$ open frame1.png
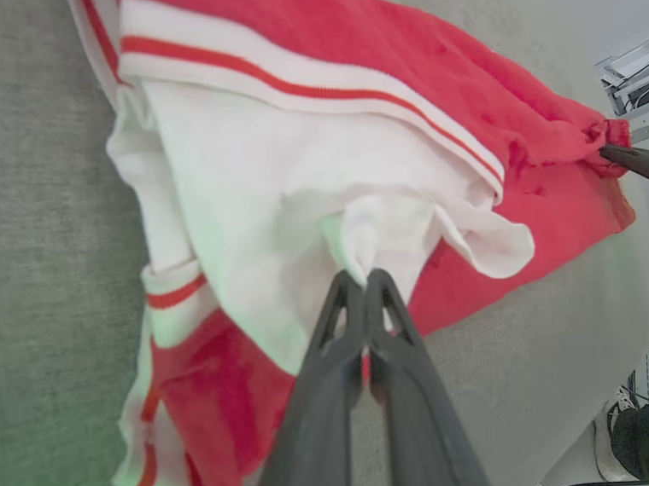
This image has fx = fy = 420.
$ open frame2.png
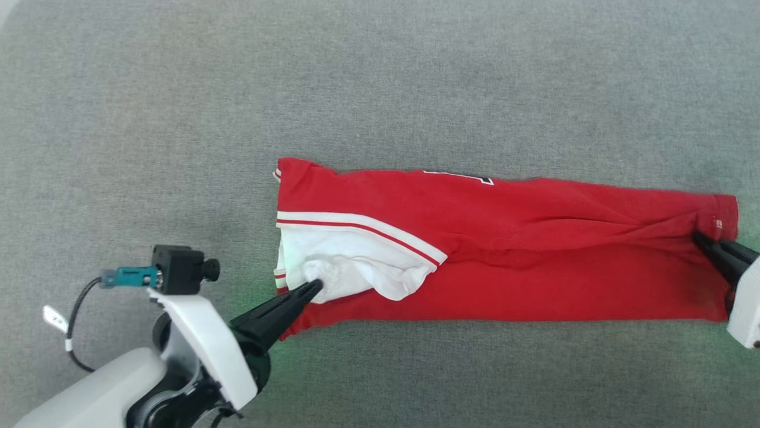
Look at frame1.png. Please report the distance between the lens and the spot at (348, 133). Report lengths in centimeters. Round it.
The spot at (348, 133) has a depth from the camera of 16 cm.
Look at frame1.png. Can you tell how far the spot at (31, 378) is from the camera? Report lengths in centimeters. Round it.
The depth at the spot at (31, 378) is 11 cm.
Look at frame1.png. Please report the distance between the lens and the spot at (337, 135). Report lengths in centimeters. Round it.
From where the picture was taken, the spot at (337, 135) is about 16 cm away.
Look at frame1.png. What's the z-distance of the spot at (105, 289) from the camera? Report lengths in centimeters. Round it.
The z-distance from the camera to the spot at (105, 289) is 12 cm.
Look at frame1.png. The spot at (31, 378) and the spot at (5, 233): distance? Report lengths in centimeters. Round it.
The actual distance between the spot at (31, 378) and the spot at (5, 233) is close to 4 cm.
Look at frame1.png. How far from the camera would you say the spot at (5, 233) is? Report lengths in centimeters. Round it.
Seen from the camera, the spot at (5, 233) lies at a depth of 11 cm.
